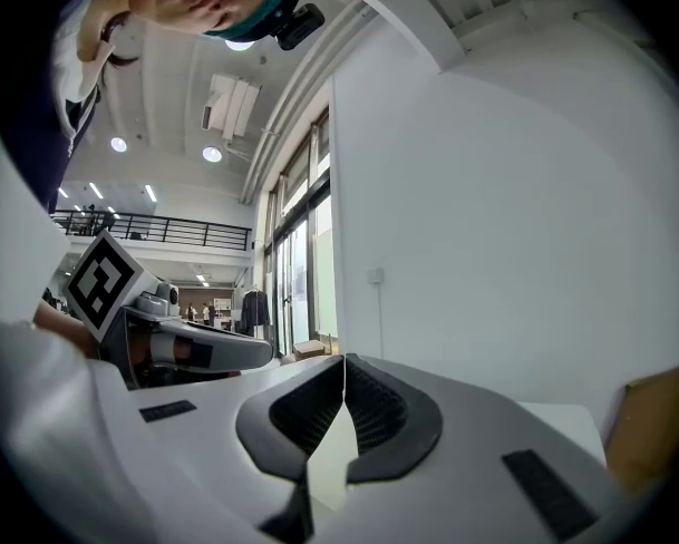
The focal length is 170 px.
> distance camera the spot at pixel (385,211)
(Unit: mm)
Close to 928 millimetres.
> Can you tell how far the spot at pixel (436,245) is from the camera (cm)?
68.0 centimetres or so.
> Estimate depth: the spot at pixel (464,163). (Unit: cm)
Depth: 56.3 centimetres.
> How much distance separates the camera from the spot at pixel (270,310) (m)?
The depth is 3.547 metres.
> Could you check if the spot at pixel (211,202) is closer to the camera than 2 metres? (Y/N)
N
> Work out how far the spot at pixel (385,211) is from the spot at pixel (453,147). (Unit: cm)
Around 49.2 centimetres.
